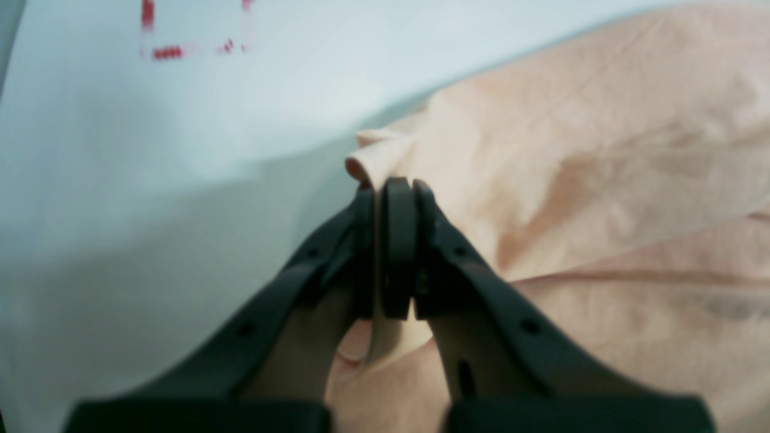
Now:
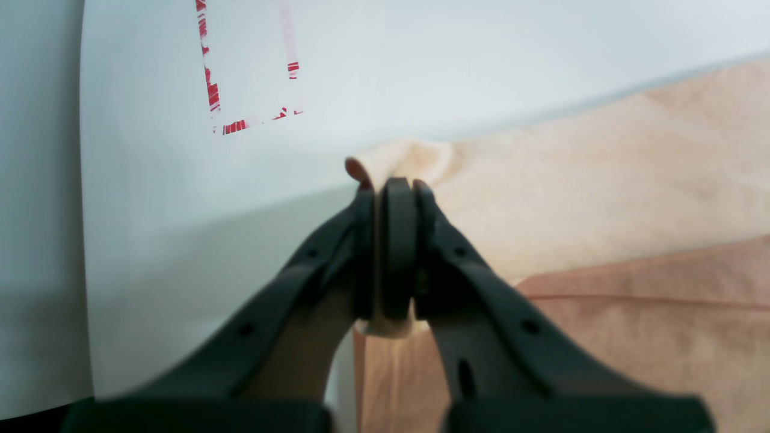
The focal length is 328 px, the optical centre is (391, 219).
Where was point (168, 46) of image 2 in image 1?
out of view
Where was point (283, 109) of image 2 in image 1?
[228, 41]
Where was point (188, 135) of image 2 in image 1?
[112, 56]
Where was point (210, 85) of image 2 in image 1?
[146, 4]
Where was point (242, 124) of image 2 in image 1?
[177, 49]
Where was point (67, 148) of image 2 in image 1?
out of view
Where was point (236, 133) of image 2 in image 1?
[170, 60]
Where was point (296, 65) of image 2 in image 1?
out of view
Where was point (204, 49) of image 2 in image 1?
out of view
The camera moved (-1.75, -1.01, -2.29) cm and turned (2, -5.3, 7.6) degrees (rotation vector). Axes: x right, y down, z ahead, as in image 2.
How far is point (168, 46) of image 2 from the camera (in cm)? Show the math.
Same point in image 1: out of view, so can't triangulate
Depth ≈ 27.2 cm
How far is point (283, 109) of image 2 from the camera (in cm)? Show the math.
Same point in image 1: (228, 41)
Lens distortion: small
Without the rotation = (228, 41) rotated by (-2, 5.3, -7.6) degrees = (247, 82)
Parallax in x = 247 - 283 = -36 px
Pixels from centre = 247 - 391 = -144 px
Depth = (focal length * move right - pixels from centre * move ahead) / parallax = (328 * (-1.75) - (-144) * (-2.29)) / (-36) = (-574 - 329.76) / (-36) = -903.76 / (-36) = 25.1 cm
